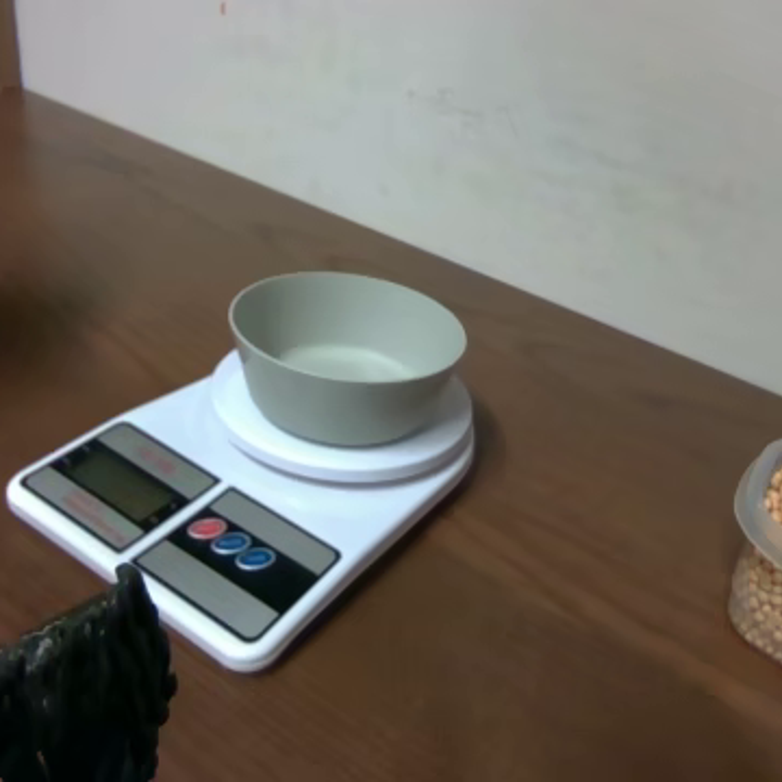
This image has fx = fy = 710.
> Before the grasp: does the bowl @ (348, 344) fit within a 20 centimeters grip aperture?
Yes.
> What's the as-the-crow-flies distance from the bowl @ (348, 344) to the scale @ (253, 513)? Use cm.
12.8 centimeters.
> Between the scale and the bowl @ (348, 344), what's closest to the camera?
The scale.
